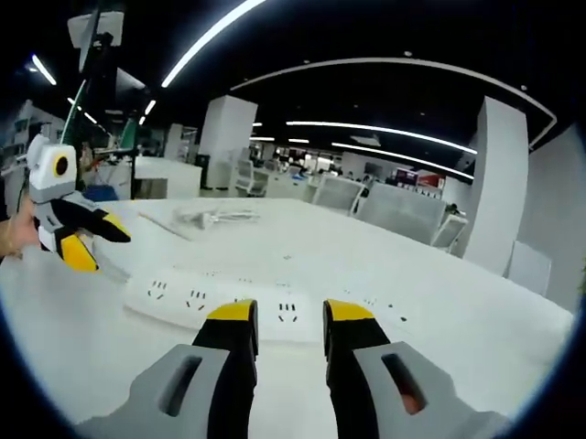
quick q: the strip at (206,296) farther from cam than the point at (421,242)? no
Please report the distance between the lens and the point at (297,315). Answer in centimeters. 19.4 cm
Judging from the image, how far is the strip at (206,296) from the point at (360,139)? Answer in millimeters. 4603 mm
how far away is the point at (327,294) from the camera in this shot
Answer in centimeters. 26.5 cm
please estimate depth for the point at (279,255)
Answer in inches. 14.2 in
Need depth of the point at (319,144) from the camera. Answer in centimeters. 432.1 cm
